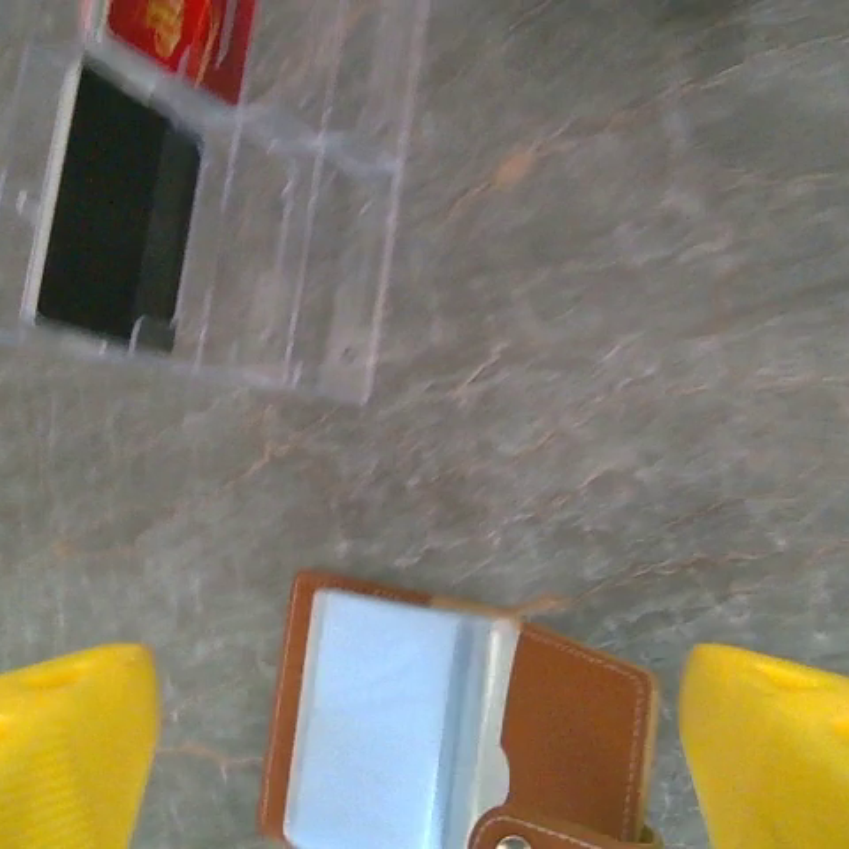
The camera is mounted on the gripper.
(1) Would at least one of these be false in the camera view: 'the black card near column 110, row 204 is left of the gripper', 'the gripper is right of the black card near column 110, row 204'? Format: JSON
Solution: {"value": "no"}
(2) Hand placement for shoving the red card near column 181, row 32 toward the gripper: left or right side of it, from the camera's view? Format: JSON
Solution: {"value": "left"}
(3) Suppose you tipped the photo onto its side so its top edge faced right. Which of the black card near column 110, row 204 or the red card near column 181, row 32 would sit nearer the left edge? Format: JSON
Solution: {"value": "the black card"}
